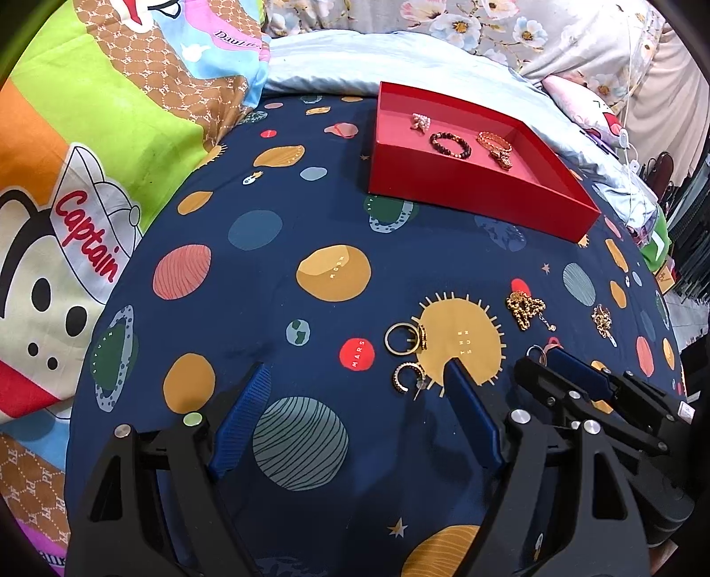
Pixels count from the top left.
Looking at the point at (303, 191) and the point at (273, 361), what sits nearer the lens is the point at (273, 361).
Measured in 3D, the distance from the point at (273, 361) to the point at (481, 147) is 37.6 centimetres.
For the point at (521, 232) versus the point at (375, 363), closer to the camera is the point at (375, 363).
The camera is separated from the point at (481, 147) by 32.1 centimetres.
